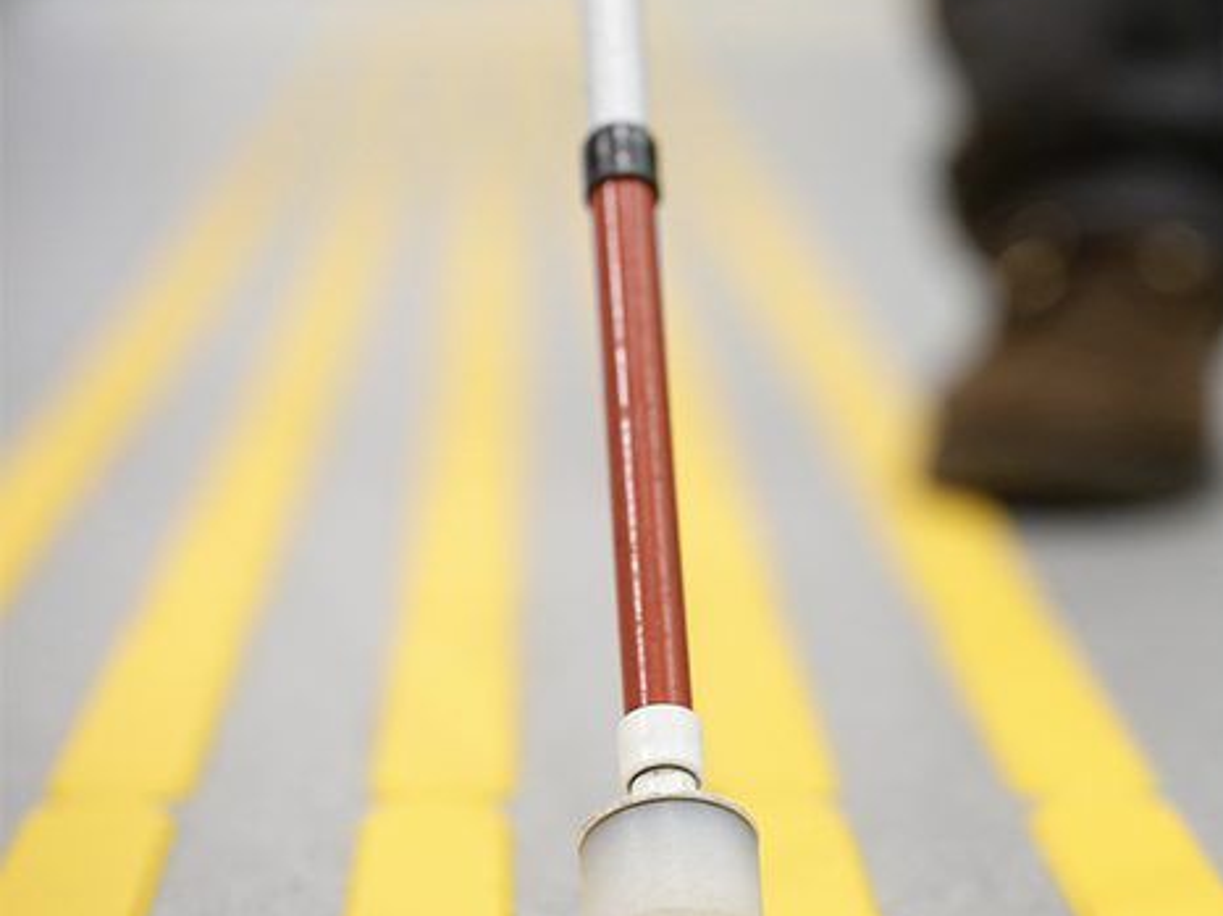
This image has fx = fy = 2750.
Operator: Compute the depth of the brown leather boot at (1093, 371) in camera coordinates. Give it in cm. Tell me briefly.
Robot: The brown leather boot at (1093, 371) sits 108.3 centimetres from the camera.
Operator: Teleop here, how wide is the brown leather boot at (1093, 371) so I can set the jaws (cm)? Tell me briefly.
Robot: The physical width of the brown leather boot at (1093, 371) comes out to 11.4 centimetres.
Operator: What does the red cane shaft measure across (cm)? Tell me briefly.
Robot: To fit around the red cane shaft, the fingers should spread 1.3 centimetres.
